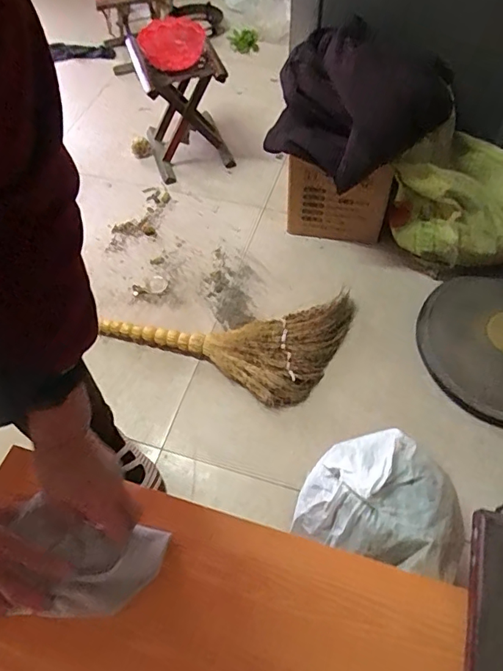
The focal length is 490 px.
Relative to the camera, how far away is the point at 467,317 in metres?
1.27

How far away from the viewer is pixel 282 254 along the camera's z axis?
1.51 metres

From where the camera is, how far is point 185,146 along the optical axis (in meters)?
1.75

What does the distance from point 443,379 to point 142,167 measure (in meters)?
1.23

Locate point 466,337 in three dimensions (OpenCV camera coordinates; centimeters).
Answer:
(55.0, 0.5, 125.3)

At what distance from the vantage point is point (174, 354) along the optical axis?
127.9 cm

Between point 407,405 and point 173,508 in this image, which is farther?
point 407,405

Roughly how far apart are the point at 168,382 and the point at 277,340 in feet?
0.98

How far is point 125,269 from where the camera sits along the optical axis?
1.45 meters

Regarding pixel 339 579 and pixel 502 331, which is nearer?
pixel 339 579

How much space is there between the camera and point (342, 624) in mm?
530

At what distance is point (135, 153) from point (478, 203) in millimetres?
1164

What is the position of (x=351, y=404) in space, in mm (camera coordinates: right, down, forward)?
(249, 172, 1213)

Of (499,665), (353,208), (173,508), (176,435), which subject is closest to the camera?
(499,665)

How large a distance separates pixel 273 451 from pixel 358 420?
22.1cm

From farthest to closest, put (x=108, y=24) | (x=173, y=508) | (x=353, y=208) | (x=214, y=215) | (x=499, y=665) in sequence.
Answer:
(x=108, y=24)
(x=214, y=215)
(x=353, y=208)
(x=173, y=508)
(x=499, y=665)

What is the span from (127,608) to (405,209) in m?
1.16

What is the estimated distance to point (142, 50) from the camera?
1.43 m

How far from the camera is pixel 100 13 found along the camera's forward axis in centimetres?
188.3

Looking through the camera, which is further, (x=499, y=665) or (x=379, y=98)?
(x=379, y=98)

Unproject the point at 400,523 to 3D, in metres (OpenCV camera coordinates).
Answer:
(0.197, 0.249, 0.649)

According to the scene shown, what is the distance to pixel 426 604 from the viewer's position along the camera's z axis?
0.54 metres

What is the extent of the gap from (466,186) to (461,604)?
1015 millimetres
